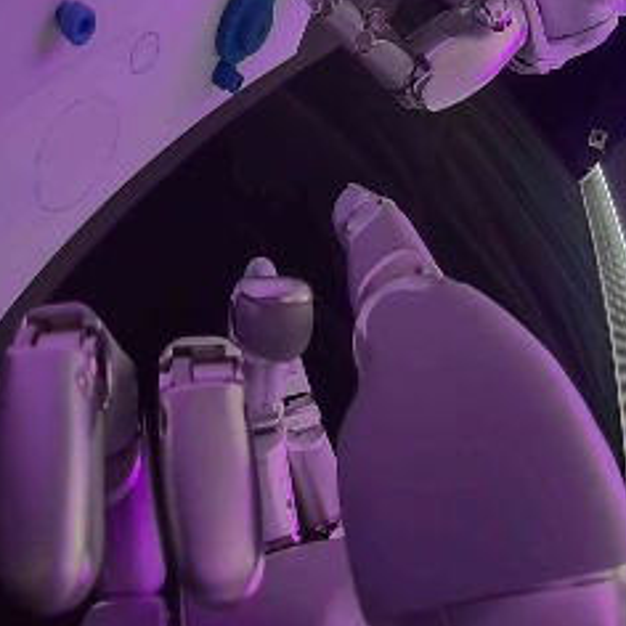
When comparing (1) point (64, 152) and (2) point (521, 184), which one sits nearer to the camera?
(1) point (64, 152)

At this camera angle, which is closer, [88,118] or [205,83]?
[88,118]

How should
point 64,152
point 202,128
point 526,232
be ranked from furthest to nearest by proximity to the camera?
point 526,232, point 202,128, point 64,152

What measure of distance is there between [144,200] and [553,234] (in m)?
1.92

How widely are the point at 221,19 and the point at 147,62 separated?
0.07 meters

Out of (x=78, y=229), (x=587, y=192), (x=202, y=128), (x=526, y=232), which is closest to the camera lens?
(x=78, y=229)

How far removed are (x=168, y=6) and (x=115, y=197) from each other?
4.97 inches

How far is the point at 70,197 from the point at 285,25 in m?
0.24

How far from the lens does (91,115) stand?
0.580 feet

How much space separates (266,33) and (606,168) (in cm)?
336.3

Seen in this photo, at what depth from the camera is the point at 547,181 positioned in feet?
6.25

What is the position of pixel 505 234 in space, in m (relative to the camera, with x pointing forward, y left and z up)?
(1.226, -0.731, 0.248)

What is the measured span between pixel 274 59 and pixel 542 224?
5.571 feet

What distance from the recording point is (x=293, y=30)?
0.34m

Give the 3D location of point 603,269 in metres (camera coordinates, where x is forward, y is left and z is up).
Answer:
(1.973, -2.035, 0.271)

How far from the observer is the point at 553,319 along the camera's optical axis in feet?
4.01

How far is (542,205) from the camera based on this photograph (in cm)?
164.3

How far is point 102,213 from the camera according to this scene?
0.25m

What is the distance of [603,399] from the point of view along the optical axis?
1.26m

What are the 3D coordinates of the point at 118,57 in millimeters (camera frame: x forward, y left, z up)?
(168, 112, 114)

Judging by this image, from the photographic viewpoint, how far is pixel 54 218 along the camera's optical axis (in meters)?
0.20

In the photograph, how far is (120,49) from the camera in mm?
165

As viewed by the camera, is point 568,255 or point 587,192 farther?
point 587,192
